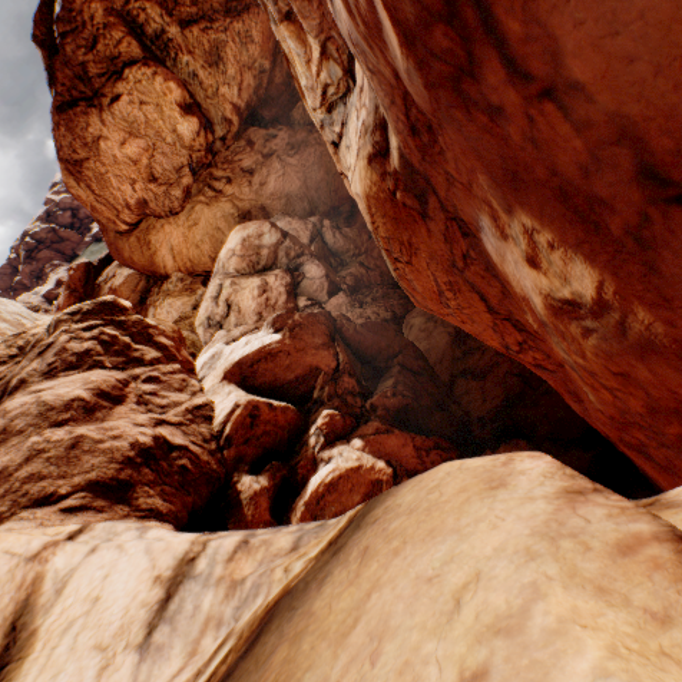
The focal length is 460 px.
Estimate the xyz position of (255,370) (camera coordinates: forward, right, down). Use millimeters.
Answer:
(20924, -3788, 1222)

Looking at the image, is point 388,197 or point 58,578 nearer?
point 58,578

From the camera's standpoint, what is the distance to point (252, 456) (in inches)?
746

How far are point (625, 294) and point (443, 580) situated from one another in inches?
165

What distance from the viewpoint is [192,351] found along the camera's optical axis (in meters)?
30.6

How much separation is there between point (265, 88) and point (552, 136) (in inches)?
1387

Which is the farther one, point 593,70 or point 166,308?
point 166,308

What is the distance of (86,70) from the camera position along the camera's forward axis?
99.3 feet

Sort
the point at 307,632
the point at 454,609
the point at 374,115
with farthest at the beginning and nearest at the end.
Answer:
the point at 374,115, the point at 307,632, the point at 454,609

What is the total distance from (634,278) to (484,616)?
420cm

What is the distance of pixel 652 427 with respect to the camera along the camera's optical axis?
22.1ft

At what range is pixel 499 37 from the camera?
3.77 meters

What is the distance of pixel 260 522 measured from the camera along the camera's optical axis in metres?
17.2

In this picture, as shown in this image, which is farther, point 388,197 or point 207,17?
point 207,17

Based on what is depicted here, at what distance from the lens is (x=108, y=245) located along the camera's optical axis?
40.6 m

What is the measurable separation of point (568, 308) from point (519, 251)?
1180 mm

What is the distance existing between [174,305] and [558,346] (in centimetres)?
3533

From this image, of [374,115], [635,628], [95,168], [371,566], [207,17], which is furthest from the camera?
[95,168]

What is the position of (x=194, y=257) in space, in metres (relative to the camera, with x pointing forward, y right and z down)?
(39.23, -12.51, -7.32)

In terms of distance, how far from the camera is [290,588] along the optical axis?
3.38 metres

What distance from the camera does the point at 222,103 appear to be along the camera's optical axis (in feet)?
106

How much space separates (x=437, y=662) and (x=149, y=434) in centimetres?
1708

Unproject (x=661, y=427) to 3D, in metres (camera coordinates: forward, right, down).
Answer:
(6.48, 4.56, 1.21)
